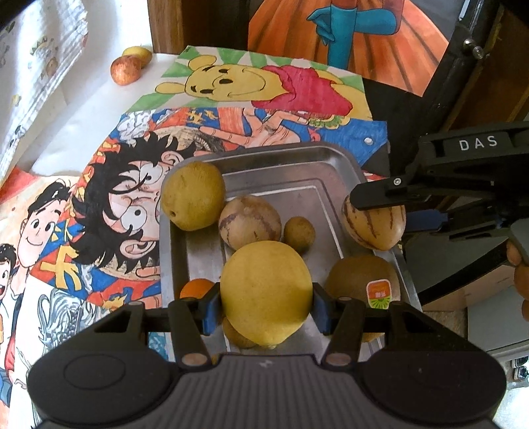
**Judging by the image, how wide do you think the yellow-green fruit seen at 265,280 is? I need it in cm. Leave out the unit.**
5.0

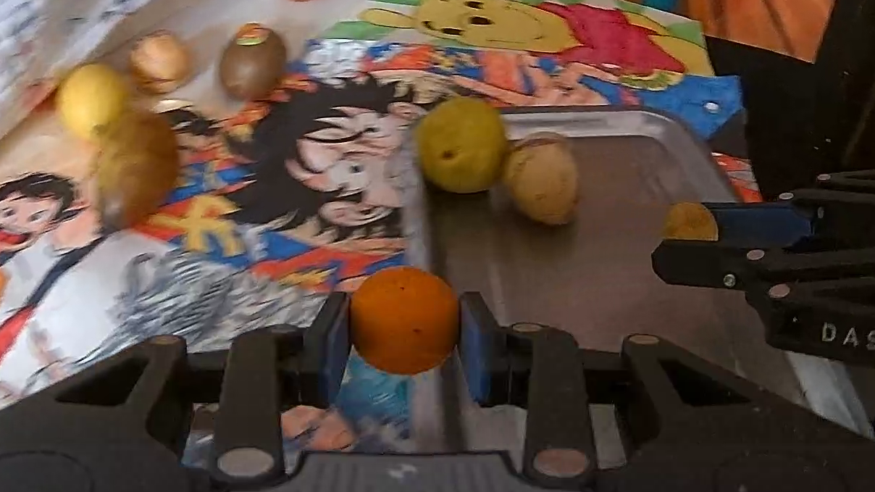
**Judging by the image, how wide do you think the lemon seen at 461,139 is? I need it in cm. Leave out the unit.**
4.8

